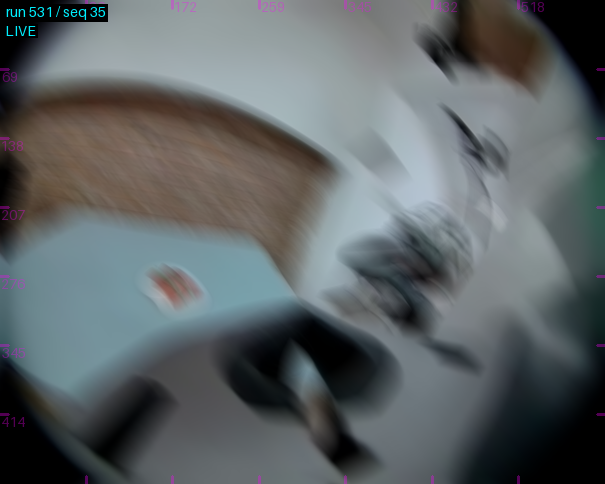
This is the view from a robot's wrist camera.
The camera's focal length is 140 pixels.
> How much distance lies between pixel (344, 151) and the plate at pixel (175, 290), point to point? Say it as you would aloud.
One thousand one hundred thirteen millimetres
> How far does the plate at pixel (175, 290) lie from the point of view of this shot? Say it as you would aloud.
Two hundred ninety-three millimetres
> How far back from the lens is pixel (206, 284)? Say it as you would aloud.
Three hundred ninety-three millimetres
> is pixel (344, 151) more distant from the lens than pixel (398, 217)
Nope
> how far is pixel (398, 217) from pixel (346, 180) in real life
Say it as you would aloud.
One thousand one hundred forty-five millimetres
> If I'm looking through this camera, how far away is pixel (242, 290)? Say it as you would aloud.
Four hundred thirty-nine millimetres
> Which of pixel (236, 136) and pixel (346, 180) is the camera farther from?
Pixel (346, 180)
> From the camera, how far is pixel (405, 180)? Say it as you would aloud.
One thousand three hundred one millimetres
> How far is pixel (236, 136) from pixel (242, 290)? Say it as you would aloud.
Seven hundred sixty-nine millimetres
